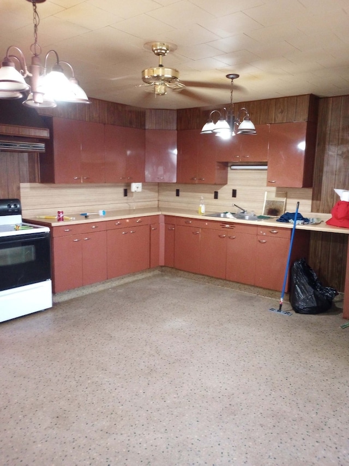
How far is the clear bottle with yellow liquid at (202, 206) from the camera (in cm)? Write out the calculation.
Edge pixels: (201, 196), (201, 215)
Real span ≈ 27.4 cm
Apparent span = 215 - 196 = 19 px
Focal length ≈ 370 px
Distance from the camera = focal length · real span / apparent span = 370 · 27.4 / 19 = 533.6 cm
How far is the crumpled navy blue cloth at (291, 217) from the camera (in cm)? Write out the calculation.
Edge pixels: (276, 219), (309, 221)
Real span ≈ 39.7 cm
Apparent span = √((309 - 276)² + (221 - 219)²) = 33 px
Distance from the camera = focal length · real span / apparent span = 370 · 39.7 / 33 = 445.1 cm
